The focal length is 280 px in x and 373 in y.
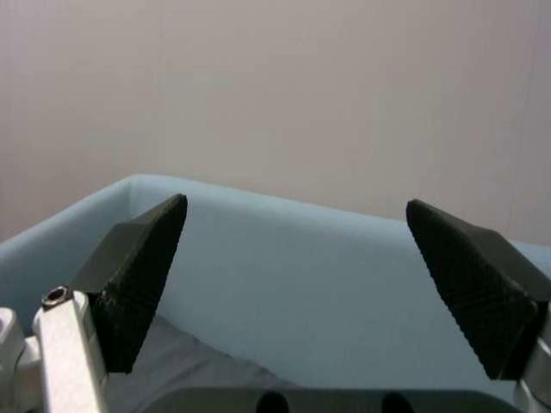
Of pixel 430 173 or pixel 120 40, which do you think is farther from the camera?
pixel 120 40

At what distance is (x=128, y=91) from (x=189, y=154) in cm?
36.9

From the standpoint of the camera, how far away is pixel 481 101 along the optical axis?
0.675 metres

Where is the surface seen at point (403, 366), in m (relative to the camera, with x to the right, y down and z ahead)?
(0.309, 0.285, 0.660)

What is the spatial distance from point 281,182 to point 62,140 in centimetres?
117.7

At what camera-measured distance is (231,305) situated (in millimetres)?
856

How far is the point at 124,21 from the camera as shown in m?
1.121

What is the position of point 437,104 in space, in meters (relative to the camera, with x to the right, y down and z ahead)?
(0.423, -0.199, 0.713)

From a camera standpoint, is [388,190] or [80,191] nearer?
[388,190]

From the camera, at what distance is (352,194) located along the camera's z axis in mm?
818

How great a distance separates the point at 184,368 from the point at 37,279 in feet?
1.580

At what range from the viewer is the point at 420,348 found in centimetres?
64.4

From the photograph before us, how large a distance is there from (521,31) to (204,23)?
0.893 meters

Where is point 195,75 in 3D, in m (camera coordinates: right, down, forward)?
(-0.286, -0.360, 1.008)

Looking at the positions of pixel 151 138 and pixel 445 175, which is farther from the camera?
pixel 151 138

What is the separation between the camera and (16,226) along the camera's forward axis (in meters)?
1.582

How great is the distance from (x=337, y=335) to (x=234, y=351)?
0.330 m

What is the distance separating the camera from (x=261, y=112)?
3.000 feet

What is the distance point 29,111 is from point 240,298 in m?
1.456

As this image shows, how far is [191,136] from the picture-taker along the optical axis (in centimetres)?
103.9

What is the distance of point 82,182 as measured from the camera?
4.365 feet
